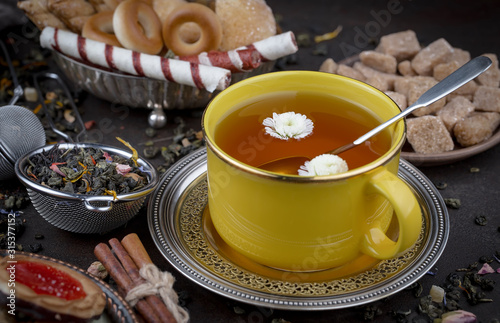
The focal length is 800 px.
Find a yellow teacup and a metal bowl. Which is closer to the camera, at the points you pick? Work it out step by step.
Yellow teacup: at (308, 201), depth ≈ 35.2 cm
Metal bowl: at (141, 85), depth ≈ 51.2 cm
Comparison: 35.2 < 51.2
Answer: yellow teacup
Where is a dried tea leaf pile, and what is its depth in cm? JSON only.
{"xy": [86, 171], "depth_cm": 42.7}
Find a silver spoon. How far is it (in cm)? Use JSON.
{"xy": [421, 102], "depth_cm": 39.9}
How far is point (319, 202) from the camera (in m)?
0.353
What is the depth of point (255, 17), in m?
0.549
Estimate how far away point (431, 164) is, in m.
0.486
